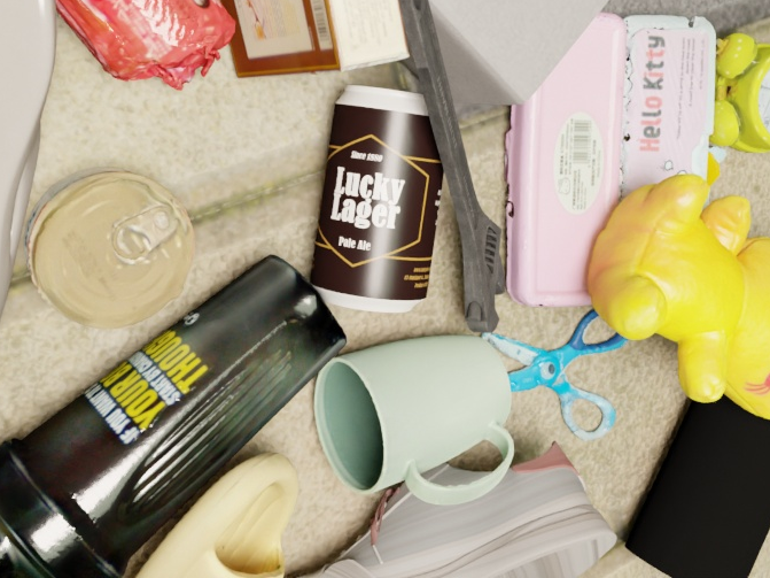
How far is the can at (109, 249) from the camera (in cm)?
58.0
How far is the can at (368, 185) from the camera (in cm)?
63.5
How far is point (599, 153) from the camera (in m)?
0.699
